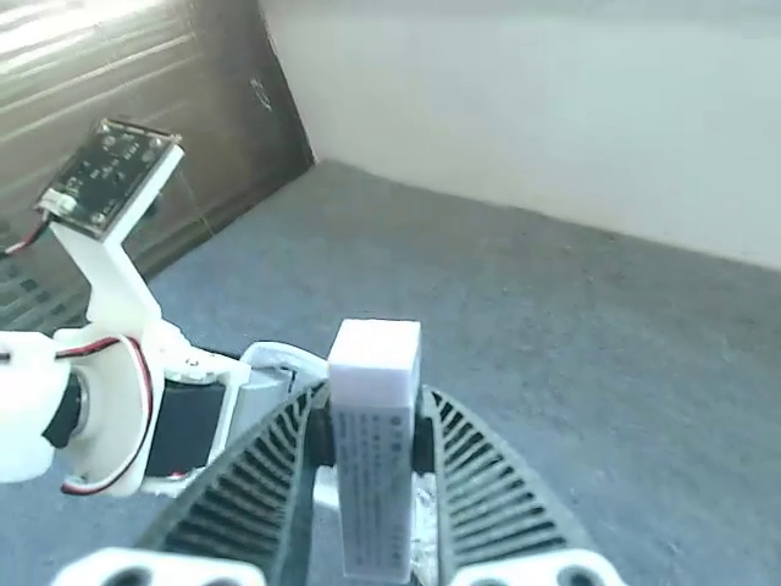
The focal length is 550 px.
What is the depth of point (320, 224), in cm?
70.4
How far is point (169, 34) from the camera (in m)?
0.631
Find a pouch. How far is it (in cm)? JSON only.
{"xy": [276, 366], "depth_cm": 23.4}
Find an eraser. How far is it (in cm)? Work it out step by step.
Position in the image: (374, 446)
Edges: (335, 449), (413, 452)
Apparent span = √((413 - 335)² + (452 - 449)²) = 78 px
Actual span ≈ 1.7 cm
Distance = focal length × actual span / apparent span = 550 × 1.7 / 78 = 12.0 cm
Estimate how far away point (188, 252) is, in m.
0.732
